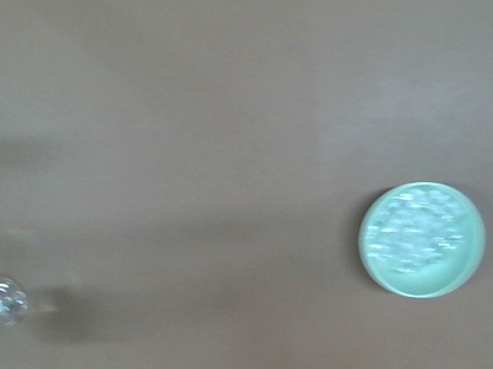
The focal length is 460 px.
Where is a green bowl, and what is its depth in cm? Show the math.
Location: (422, 232)
Endpoints: (359, 240), (484, 240)
Size in pixels = 484 - 359 = 125 px
True size ≈ 14.0 cm
Depth = focal length × true size / size in pixels = 460 × 14.0 / 125 = 51.5 cm
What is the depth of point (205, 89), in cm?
55.6
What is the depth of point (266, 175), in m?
0.569
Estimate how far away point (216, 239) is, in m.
0.585
